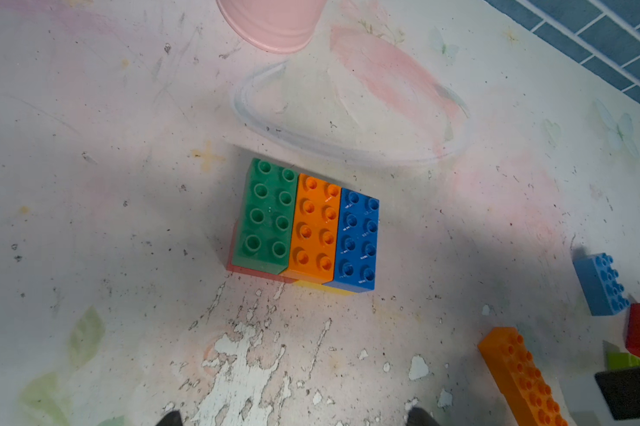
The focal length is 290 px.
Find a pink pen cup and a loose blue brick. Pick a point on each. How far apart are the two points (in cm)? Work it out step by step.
Pink pen cup: at (271, 12), depth ~ 22.5 cm
Loose blue brick: at (600, 284), depth ~ 32.7 cm
Gap in the image plane ~ 42.0 cm
Depth gap = 32.7 - 22.5 = 10.2 cm
Straight-line distance = sqrt(gap in the image plane**2 + depth gap**2) = sqrt(42.0**2 + 10.2**2) = 43.2 cm
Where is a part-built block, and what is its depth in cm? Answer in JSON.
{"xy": [312, 226], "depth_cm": 19.2}
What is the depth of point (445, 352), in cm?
25.4
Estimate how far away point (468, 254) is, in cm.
29.0
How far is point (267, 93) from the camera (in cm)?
24.7
